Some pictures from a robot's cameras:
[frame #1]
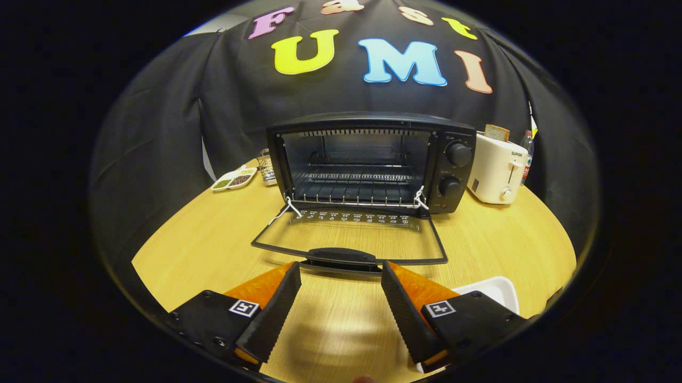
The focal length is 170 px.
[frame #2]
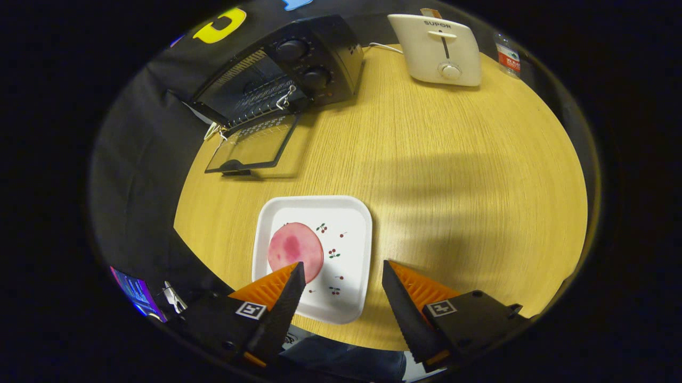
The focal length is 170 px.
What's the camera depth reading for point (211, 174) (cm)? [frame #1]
78.0 cm
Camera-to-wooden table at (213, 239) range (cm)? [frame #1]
27.1 cm
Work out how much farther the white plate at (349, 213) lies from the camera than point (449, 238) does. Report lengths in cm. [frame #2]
4.4 cm
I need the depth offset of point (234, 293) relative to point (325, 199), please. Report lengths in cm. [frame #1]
-21.7 cm
